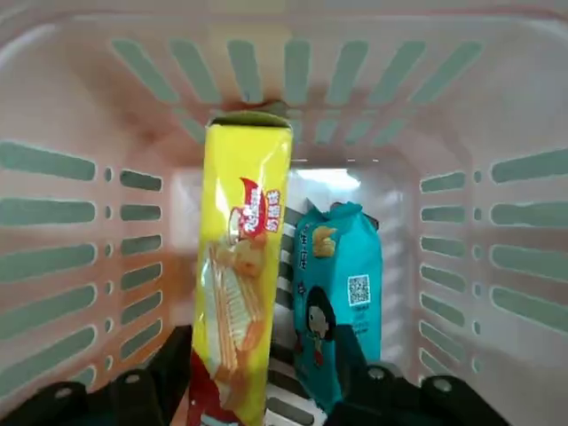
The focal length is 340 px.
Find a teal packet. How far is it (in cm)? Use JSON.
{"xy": [338, 257], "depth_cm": 17.1}
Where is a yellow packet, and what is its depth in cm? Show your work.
Location: (249, 144)
Opposite edges: (200, 267), (277, 272)
Size in pixels = sqrt((277 - 200)**2 + (272 - 267)**2) = 77 px
Physical size ~ 2.9 cm
Depth = focal length * physical size / size in pixels = 340 * 2.9 / 77 = 12.8 cm
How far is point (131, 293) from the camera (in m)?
0.171
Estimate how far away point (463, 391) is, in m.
0.093
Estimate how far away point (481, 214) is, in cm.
14.7
